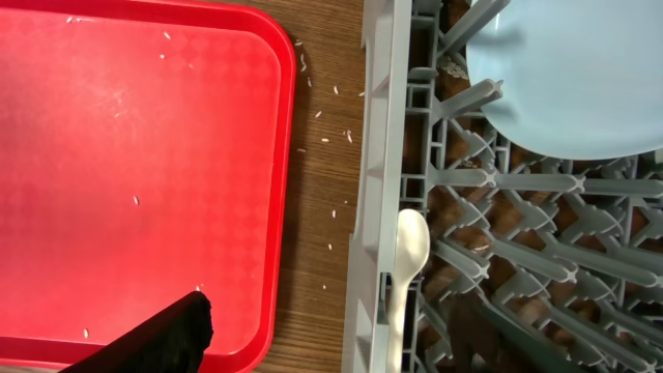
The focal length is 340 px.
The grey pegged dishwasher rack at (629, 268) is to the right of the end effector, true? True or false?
true
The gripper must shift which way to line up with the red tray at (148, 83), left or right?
The red tray at (148, 83)? left.
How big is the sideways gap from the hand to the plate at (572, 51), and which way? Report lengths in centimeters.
Best guess: 14.1 centimeters to the right.
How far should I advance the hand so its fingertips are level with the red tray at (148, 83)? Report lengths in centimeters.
Around 21.1 centimeters to go.
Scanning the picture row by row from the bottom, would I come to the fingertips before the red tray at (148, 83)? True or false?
True.
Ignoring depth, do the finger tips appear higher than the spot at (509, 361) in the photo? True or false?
True.
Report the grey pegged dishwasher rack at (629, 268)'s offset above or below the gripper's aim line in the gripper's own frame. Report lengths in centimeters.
It's 6.0 centimeters down in the gripper's frame.
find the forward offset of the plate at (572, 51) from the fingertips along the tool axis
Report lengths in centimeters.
Around 13.8 centimeters forward.
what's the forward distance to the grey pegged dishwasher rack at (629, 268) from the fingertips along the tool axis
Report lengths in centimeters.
9.4 centimeters along the approach axis.
